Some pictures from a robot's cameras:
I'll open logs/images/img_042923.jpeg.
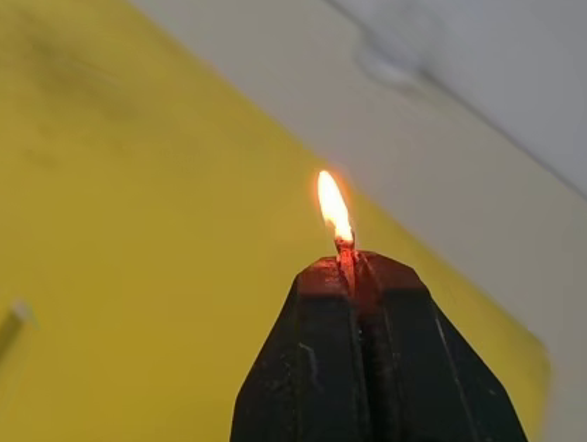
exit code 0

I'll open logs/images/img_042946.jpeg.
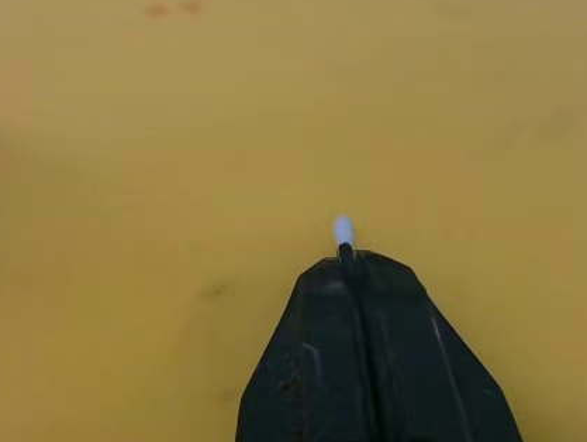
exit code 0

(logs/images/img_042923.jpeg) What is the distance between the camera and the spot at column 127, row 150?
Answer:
Around 31.6 centimetres.
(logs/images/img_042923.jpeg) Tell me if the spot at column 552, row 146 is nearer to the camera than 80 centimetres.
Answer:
Yep.
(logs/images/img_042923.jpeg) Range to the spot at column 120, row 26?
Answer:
Around 38.6 centimetres.
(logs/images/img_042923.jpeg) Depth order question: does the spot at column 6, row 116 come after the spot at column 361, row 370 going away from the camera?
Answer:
Yep.
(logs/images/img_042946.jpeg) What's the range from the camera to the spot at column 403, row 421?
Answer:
Around 6.1 centimetres.
